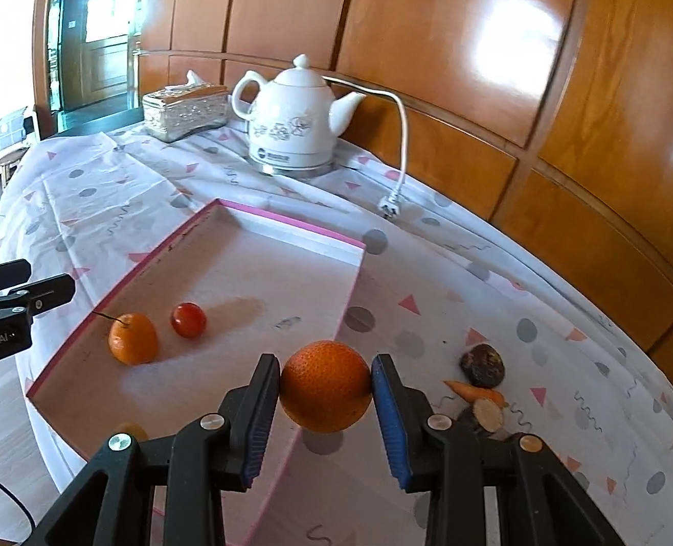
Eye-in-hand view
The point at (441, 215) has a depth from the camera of 48.1 cm.
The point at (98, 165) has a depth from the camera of 43.9 cm.
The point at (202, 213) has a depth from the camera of 32.9 cm.
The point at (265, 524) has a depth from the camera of 15.0 cm.
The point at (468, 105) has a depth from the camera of 40.2 cm.
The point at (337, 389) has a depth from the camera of 10.8 cm.
